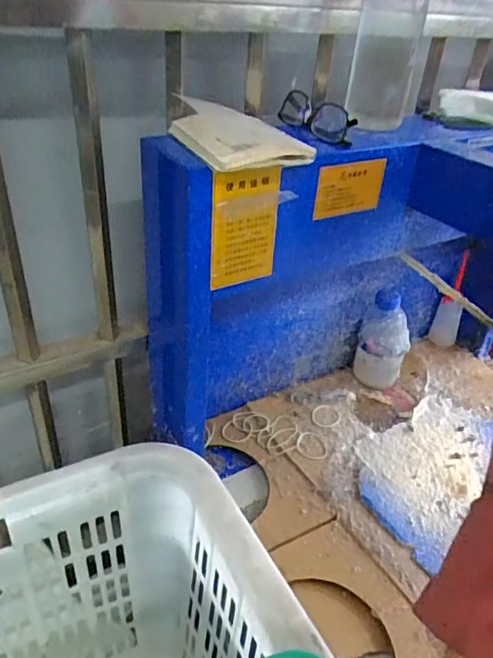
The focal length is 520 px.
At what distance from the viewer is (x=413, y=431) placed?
2.743 feet

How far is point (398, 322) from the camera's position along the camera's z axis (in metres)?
0.878

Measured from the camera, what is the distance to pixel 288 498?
72.2cm

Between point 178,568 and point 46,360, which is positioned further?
point 178,568

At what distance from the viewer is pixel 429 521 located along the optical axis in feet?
2.316

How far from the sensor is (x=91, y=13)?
1.564 feet

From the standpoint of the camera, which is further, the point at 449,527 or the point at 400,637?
the point at 449,527

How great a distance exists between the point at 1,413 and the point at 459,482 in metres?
0.666

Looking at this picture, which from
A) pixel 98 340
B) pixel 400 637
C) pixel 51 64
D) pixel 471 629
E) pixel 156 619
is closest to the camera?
pixel 471 629

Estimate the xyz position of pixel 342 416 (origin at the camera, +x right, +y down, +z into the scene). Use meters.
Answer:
(0.160, 0.146, 0.867)

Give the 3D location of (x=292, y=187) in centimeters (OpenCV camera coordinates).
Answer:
(4.7, -14.7, 54.3)

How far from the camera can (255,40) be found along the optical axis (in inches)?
24.23

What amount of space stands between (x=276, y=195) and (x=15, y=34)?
29.8 cm

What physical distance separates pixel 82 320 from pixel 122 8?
0.394m

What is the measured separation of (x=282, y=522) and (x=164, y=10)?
61.4cm

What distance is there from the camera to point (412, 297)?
0.974m

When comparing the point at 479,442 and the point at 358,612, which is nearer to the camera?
the point at 358,612

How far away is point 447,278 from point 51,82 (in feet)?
2.522

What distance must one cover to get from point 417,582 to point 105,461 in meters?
0.404

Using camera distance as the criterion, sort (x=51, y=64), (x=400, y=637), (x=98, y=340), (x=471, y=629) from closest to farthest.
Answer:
1. (x=471, y=629)
2. (x=51, y=64)
3. (x=400, y=637)
4. (x=98, y=340)

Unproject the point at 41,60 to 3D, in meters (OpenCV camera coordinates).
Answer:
(-0.206, -0.269, 0.524)

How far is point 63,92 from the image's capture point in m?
0.545

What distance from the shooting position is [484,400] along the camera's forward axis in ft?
3.008
